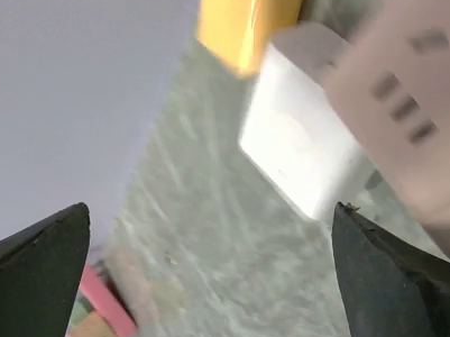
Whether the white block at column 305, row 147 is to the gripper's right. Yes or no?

Yes

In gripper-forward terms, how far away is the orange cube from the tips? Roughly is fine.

0.07 metres

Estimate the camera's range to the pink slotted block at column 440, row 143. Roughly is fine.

0.10 metres

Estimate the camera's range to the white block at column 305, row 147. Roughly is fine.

0.16 metres

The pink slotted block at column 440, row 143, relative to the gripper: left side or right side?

Right

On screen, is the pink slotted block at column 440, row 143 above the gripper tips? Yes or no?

Yes

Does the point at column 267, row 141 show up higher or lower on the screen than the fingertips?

Higher

